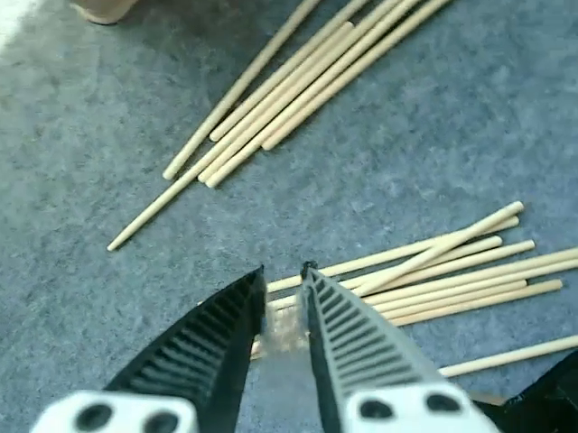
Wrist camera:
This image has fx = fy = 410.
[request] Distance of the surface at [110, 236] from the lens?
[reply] 25.4 cm.
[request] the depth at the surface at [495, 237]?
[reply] 22.2 cm.
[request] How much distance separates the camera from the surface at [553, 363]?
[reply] 23.4 cm.
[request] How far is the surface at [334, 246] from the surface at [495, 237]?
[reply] 8.7 cm.
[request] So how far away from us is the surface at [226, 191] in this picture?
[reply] 23.8 cm.
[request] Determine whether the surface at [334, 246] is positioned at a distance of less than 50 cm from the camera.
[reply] Yes.
